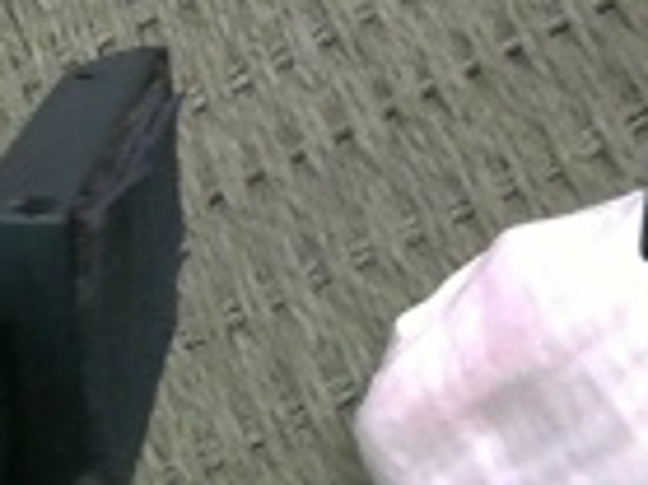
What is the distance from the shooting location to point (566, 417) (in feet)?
0.549

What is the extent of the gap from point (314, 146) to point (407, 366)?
5.8cm

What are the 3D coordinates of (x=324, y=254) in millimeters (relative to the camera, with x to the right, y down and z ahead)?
(0, 2, 211)

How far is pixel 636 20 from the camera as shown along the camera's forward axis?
20.6 cm

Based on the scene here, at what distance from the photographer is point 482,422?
0.174 metres

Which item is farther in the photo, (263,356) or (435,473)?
(263,356)

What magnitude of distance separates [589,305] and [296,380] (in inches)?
2.63

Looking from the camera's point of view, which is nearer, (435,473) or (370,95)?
(435,473)

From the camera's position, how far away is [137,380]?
0.294 feet

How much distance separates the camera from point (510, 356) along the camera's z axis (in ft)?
0.560

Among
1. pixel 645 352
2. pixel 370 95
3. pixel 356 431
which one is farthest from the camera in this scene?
pixel 370 95

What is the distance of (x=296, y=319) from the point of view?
209 mm

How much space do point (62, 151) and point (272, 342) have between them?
0.129 meters

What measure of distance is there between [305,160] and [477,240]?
0.041 metres

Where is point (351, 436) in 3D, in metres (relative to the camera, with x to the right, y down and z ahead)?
(0.006, 0.037, 0.202)

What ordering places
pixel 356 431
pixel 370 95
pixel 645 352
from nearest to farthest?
1. pixel 645 352
2. pixel 356 431
3. pixel 370 95

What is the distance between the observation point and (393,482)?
0.183 m

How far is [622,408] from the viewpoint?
0.163m

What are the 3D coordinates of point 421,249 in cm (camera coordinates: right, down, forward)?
(2.0, 0.1, 20.6)

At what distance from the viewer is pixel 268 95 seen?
22.1 cm

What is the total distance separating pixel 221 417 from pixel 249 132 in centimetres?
6.0

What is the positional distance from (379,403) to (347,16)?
88 mm
